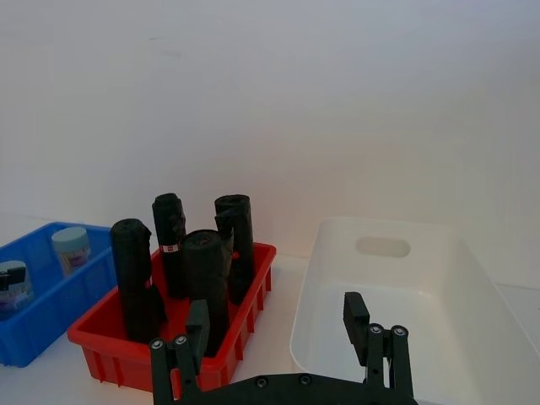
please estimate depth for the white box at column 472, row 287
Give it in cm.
39.0 cm
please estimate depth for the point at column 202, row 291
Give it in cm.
34.2 cm
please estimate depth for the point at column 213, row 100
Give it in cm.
55.9 cm
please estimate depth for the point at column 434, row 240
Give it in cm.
47.9 cm
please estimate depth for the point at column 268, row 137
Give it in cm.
55.6 cm
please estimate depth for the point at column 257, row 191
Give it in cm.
60.0 cm
